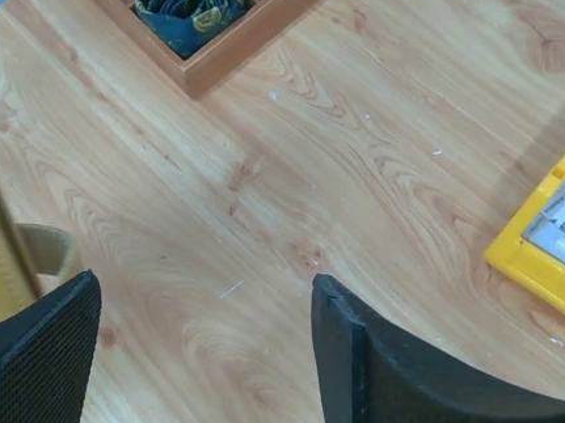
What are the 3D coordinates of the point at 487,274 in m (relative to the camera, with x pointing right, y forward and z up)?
(0.150, 0.434, -0.047)

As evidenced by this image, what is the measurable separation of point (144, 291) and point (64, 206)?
107mm

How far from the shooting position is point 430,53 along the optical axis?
50.1 centimetres

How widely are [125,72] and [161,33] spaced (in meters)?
0.074

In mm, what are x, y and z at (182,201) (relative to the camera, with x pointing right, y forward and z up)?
(-84, 466, 9)

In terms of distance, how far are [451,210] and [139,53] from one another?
1.019 feet

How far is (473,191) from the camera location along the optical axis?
17.98 inches

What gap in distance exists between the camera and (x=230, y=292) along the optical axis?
0.438 metres

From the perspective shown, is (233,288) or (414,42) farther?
(414,42)

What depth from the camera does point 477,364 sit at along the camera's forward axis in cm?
41.3

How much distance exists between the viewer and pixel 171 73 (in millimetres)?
497

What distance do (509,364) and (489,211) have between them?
0.376ft

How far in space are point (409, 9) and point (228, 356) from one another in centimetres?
34.2

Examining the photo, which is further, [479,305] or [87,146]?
[87,146]

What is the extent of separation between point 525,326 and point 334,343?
344 millimetres

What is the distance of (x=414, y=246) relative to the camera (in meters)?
0.444

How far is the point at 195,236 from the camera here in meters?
0.455

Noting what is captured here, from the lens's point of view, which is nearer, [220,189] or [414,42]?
[220,189]

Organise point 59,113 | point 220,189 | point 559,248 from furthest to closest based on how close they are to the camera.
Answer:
1. point 59,113
2. point 220,189
3. point 559,248

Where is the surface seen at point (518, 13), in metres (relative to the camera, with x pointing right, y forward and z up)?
(0.203, 0.510, 0.172)

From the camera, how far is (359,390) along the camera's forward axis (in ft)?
0.324

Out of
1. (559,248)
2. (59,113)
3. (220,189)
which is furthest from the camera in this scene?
(59,113)

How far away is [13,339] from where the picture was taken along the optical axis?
92mm
